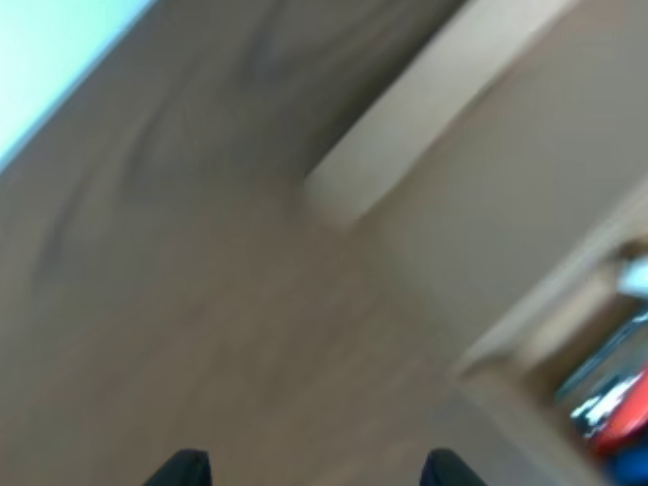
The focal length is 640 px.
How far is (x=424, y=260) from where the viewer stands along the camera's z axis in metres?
0.36

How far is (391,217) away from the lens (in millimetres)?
368

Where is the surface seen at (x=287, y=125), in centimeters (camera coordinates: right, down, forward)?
(-2.3, -7.4, 40.2)

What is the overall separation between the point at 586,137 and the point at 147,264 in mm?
279

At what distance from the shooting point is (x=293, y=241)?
0.39m

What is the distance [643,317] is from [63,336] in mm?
363

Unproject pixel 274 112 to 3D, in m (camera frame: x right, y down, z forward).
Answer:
(-0.032, -0.083, 0.408)

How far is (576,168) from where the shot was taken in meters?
0.33

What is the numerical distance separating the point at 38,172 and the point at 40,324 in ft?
0.38

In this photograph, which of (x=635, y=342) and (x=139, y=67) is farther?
(x=139, y=67)

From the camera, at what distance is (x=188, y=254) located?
1.356ft

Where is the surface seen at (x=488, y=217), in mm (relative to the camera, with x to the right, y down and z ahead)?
(89, -14, 347)

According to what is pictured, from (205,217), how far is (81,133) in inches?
5.09

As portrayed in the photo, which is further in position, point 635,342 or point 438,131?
point 438,131

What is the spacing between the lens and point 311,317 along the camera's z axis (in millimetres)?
377

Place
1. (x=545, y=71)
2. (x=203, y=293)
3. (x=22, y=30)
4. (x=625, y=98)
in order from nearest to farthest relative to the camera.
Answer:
(x=625, y=98), (x=545, y=71), (x=203, y=293), (x=22, y=30)

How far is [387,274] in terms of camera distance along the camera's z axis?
1.195 feet

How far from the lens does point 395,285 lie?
36.2cm

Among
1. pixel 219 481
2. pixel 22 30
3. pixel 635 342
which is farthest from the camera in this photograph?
pixel 22 30

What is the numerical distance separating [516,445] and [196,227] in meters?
0.23

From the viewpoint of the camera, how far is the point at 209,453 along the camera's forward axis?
384 mm

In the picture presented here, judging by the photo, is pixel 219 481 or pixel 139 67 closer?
pixel 219 481

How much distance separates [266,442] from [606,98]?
26.7cm
